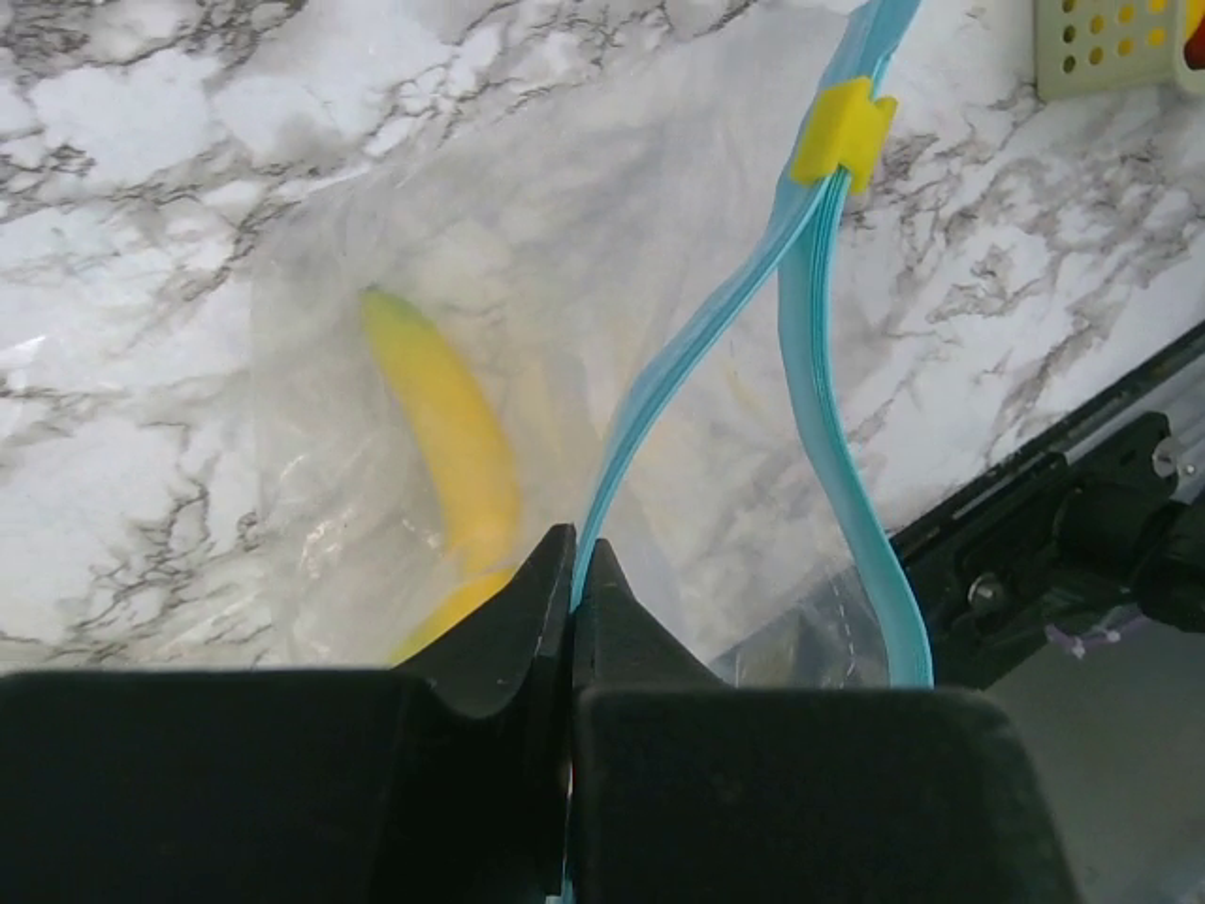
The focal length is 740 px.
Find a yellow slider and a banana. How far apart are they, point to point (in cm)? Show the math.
Yellow slider: at (842, 132), depth ≈ 10.2 cm
Banana: at (445, 430), depth ≈ 34.2 cm
Offset across the image ≈ 11.2 cm
Depth offset = 34.2 - 10.2 = 24.0 cm
Straight-line distance = sqrt(offset across the image^2 + depth offset^2) = sqrt(11.2^2 + 24.0^2) = 26.5 cm
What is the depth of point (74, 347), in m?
0.283
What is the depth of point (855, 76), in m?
0.102
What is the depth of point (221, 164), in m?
0.287
